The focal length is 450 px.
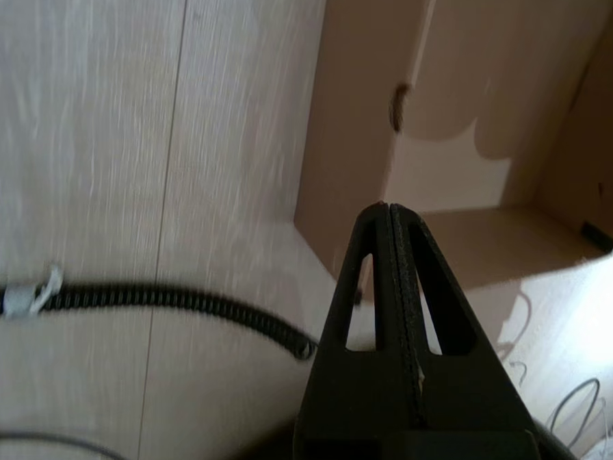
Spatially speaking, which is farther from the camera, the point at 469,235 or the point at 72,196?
the point at 469,235

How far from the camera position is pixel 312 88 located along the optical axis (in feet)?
1.143

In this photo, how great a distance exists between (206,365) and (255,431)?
0.486ft

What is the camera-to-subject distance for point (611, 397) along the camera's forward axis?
44.54 inches

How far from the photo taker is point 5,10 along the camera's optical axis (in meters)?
0.260

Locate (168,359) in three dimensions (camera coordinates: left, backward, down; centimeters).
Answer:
(13.1, -43.9, 12.5)

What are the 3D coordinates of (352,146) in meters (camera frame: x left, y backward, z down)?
(-0.032, -0.308, -0.058)

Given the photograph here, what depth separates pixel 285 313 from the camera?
466 mm

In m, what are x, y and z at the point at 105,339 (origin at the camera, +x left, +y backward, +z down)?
(0.172, -0.399, 0.094)

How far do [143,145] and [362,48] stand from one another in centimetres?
16.5

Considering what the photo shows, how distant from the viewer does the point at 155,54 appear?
0.298 metres

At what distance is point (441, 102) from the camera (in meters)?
0.393

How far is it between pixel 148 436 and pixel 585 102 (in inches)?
22.95

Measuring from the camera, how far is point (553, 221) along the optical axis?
486 mm

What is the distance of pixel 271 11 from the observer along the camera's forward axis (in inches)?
12.17

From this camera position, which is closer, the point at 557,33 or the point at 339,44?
the point at 339,44

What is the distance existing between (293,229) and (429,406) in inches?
13.72

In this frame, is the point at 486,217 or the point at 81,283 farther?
the point at 486,217

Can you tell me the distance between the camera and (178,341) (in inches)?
16.98

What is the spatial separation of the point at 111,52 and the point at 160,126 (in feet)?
0.178

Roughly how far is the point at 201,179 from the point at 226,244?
6.7 centimetres
